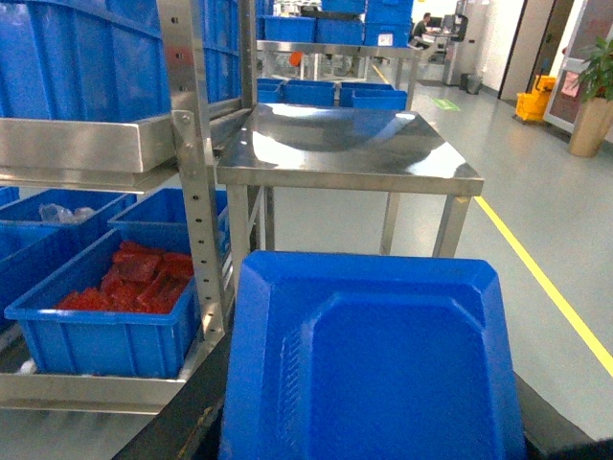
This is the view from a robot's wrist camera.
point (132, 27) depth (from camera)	656 mm
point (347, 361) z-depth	62 mm
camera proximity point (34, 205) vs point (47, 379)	point (47, 379)
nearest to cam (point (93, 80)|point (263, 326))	point (263, 326)
